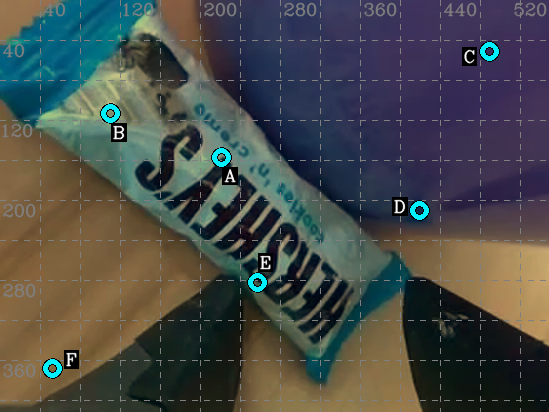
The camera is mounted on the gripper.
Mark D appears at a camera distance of 9.6cm.
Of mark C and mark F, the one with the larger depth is mark F.
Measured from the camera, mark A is 9.4cm away.
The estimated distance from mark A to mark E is 2.5cm.
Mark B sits 8.7cm from the camera.
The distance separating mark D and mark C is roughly 3.8cm.
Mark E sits 10.0cm from the camera.
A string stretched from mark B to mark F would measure 4.4cm.
